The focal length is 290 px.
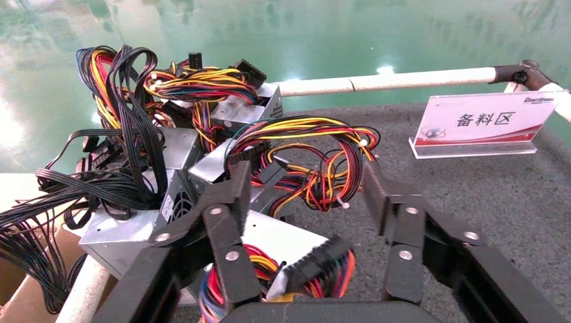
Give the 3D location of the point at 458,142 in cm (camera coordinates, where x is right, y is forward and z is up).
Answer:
(28.6, 48.9, 3.6)

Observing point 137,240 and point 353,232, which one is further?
point 353,232

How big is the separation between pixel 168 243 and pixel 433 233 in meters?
0.10

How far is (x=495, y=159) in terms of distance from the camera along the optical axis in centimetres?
47.8

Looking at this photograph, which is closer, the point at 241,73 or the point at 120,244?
the point at 120,244

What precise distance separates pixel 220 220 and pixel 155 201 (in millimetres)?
188

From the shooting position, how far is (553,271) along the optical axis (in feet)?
1.15

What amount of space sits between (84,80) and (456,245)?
1.123ft

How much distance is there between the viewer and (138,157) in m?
0.25

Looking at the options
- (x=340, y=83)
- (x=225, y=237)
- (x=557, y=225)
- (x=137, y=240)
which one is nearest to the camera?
(x=225, y=237)

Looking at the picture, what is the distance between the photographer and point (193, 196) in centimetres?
33.0

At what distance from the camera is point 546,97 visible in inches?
17.29

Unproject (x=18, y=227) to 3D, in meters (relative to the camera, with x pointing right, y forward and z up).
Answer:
(-0.235, 0.255, -0.055)

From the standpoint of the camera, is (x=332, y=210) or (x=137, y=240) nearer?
(x=137, y=240)

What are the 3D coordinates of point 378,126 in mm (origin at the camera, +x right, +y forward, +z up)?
(169, 546, 71)

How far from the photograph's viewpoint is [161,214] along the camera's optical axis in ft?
0.89

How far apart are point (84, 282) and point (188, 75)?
252mm

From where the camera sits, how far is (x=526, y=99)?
0.44 meters

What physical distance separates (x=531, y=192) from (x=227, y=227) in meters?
0.50

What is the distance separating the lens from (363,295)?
14.03 inches

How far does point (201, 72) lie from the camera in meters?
0.33

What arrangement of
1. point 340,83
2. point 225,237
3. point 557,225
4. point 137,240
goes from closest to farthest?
point 225,237, point 137,240, point 557,225, point 340,83

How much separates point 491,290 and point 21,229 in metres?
0.34
